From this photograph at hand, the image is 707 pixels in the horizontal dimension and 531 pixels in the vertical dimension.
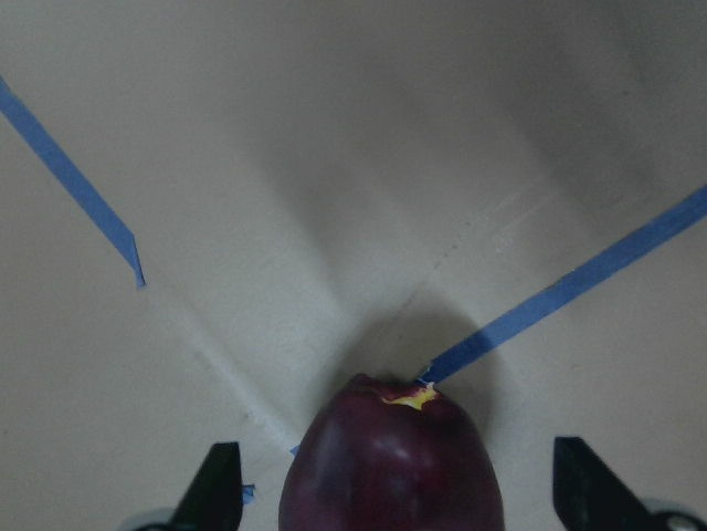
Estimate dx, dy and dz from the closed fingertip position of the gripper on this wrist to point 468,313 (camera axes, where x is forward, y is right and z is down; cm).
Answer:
(4.0, 3.2, -3.9)

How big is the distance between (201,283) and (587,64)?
164 mm

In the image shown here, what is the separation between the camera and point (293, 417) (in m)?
0.221

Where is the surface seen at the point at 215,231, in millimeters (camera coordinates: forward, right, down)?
(204, -55, -13)

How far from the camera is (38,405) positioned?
235 mm

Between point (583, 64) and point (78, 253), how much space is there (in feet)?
0.675

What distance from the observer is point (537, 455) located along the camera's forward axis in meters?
0.212

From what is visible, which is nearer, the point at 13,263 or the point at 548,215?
the point at 548,215

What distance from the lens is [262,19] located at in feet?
0.596

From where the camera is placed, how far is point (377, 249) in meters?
0.198

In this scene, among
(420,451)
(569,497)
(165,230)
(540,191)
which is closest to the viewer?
(569,497)

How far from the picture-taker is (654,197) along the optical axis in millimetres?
182

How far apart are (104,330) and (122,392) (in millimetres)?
30

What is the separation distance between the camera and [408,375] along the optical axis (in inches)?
8.26

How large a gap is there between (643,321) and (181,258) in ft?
0.594

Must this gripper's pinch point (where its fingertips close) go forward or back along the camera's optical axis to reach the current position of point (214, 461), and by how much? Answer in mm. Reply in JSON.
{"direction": "back", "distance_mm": 28}

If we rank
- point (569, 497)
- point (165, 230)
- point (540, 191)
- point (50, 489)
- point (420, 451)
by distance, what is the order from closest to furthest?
point (569, 497), point (420, 451), point (540, 191), point (165, 230), point (50, 489)

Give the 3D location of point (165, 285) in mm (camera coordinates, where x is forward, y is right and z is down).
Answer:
(212, -79, 8)

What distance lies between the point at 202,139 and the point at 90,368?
115 millimetres

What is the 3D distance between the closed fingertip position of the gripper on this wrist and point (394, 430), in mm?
6

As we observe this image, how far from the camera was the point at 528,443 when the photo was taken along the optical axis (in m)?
0.211

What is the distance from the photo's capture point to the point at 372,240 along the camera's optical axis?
0.647 ft

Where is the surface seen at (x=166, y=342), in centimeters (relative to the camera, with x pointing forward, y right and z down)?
(21.9, -8.1, 3.3)

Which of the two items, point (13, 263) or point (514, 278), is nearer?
point (514, 278)

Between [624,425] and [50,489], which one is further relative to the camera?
[50,489]

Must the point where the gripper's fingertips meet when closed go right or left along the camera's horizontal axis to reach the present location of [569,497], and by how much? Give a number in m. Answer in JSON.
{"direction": "right", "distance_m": 0.044}

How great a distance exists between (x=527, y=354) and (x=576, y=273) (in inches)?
1.44
